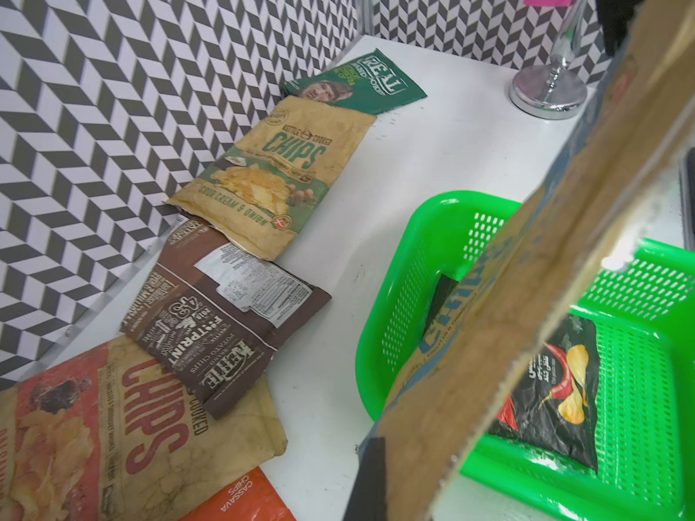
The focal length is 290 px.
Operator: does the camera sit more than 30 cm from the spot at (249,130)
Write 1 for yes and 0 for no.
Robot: 1
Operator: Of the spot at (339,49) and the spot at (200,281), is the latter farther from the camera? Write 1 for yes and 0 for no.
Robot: 0
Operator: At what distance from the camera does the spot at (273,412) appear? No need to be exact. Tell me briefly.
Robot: Approximately 29 cm.
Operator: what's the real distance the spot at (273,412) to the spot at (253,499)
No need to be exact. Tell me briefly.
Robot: I get 7 cm.
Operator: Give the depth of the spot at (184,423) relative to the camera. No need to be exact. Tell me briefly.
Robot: Around 28 cm.
